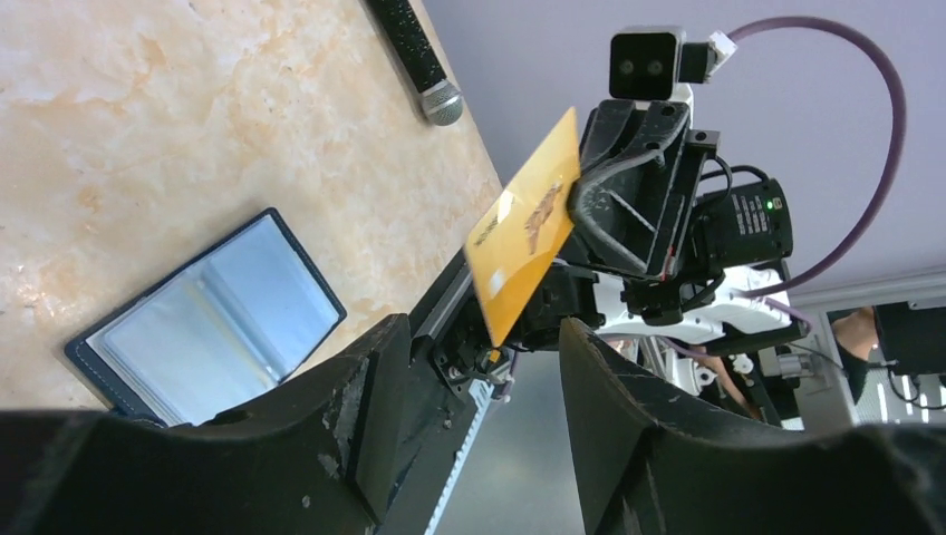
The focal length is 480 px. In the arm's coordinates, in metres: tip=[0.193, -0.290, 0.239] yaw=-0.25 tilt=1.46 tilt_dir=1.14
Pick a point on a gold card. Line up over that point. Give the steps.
Gold card: at (517, 239)
Spot straight below the gripper: (131, 407)
Gap right in the image ≈ 0.012 m
Gap up in the image ≈ 0.037 m
Image right, in the arm's axes = (cos(yaw), sin(yaw)) = (cos(-0.25), sin(-0.25)) = (0.969, -0.247)
Image up, in the arm's axes = (-sin(yaw), cos(yaw)) = (0.247, 0.969)
Move = gap right · image right + gap up · image up = 0.012 · (0.969, -0.247) + 0.037 · (0.247, 0.969) = (0.021, 0.033) m
Target = tip + move = (0.193, -0.290) + (0.021, 0.033) = (0.214, -0.257) m
Length of the move = √(0.021² + 0.033²) = 0.039 m
Lined up before moving (within 0.02 m)? 0.039 ≥ 0.02, so no
